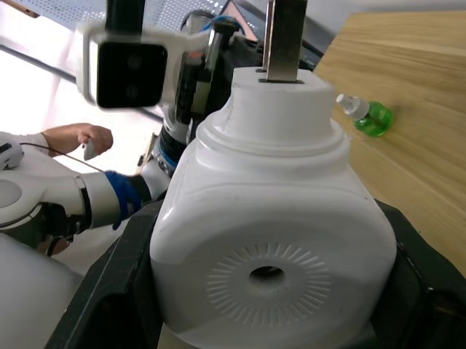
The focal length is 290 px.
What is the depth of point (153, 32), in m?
0.160
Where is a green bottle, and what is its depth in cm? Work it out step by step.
Pixel: (373, 118)
Edge pixels: (356, 127), (369, 102)
Size in pixels = √((369 − 356)² + (127 − 102)²) = 28 px
Actual size ≈ 3.7 cm
Depth = focal length × actual size / size in pixels = 290 × 3.7 / 28 = 38.3 cm
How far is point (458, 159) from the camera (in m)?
0.311
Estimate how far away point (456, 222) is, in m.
0.290
